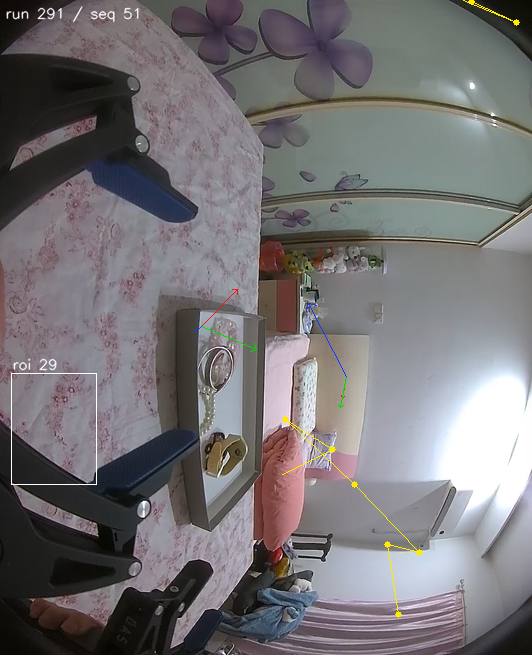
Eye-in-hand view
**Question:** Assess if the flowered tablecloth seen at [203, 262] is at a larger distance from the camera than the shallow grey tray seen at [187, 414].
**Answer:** yes

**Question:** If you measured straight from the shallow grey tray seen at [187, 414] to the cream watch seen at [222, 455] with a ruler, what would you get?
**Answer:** 10.5 cm

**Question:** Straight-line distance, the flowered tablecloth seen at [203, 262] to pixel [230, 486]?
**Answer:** 39.1 cm

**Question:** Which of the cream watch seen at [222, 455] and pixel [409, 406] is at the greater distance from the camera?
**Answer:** pixel [409, 406]

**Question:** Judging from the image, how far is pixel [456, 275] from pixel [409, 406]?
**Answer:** 131.9 cm

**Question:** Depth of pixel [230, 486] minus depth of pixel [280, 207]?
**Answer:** -120.4 cm

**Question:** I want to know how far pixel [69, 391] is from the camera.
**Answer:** 15.3 cm

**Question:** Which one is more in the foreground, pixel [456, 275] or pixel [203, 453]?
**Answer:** pixel [203, 453]

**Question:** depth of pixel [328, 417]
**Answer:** 218.3 cm

